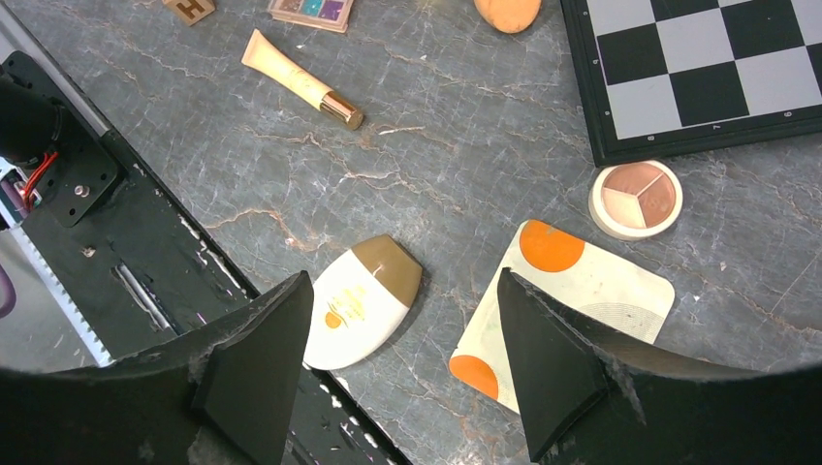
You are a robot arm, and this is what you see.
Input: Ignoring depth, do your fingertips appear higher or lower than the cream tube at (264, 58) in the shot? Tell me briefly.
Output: The fingertips are lower in the shot.
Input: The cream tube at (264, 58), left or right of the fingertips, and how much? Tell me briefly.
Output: That's 114 millimetres left.
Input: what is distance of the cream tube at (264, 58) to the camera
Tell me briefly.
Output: That's 332 millimetres.
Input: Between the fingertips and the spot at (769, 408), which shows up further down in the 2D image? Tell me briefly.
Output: In the 2D image, the spot at (769, 408) appears further down.
